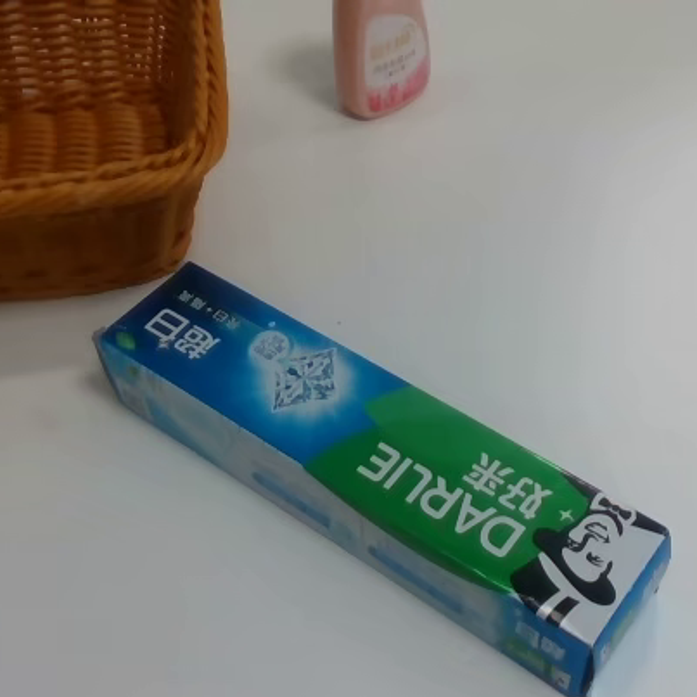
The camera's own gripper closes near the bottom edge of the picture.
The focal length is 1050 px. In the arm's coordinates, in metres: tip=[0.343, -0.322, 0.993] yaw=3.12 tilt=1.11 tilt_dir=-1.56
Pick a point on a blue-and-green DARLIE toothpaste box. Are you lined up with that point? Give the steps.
Blue-and-green DARLIE toothpaste box: pixel (545, 566)
Going straight down, the gripper lands: below the picture
Error right in the picture ≈ 0.045 m
Error up in the picture ≈ 0.140 m
Picture right, in the arm's axes = (cos(yaw), sin(yaw)) = (cos(3.12), sin(3.12)) = (-1.000, 0.022)
Picture up, in the arm's axes = (-sin(yaw), cos(yaw)) = (-0.022, -1.000)
Move = error right * picture right + error up * picture up = 0.045 * (-1.000, 0.022) + 0.140 * (-0.022, -1.000) = (-0.048, -0.139) m
New position = tip + move = (0.343, -0.322) + (-0.048, -0.139) = (0.295, -0.461) m
Length of the move = sqrt((-0.048)^2 + (-0.139)^2) = 0.147 m
Lined up (within 0.02 m)? 0.147 >= 0.02, so no
